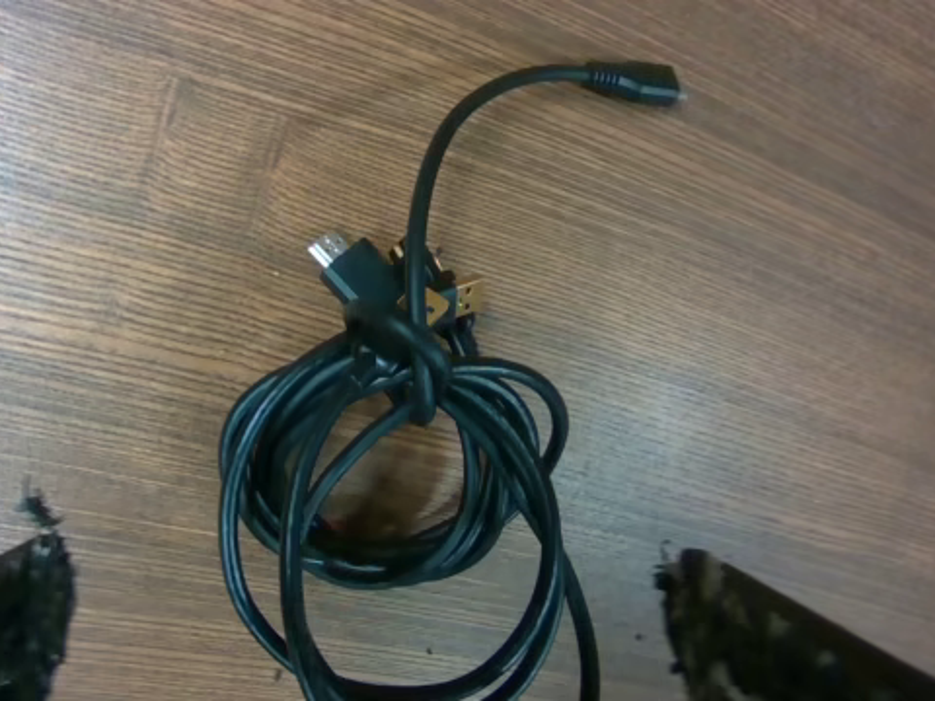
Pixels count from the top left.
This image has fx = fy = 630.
Operator: how far is the small black plug at 635,80 in front of gripper along the direction its pointing
Measure in centimeters. No need to be exact. Reply in plain English.
Robot: The approach-axis offset between the TCP and the small black plug at 635,80 is 18 centimetres.
Operator: Tell me the horizontal and vertical moves to align the end effector with the small black plug at 635,80. Measure in centimeters. No need to be exact. Reply in plain English.
Robot: Aiming the tool tip at the small black plug at 635,80 without moving forward requires 9 centimetres right and 6 centimetres up.
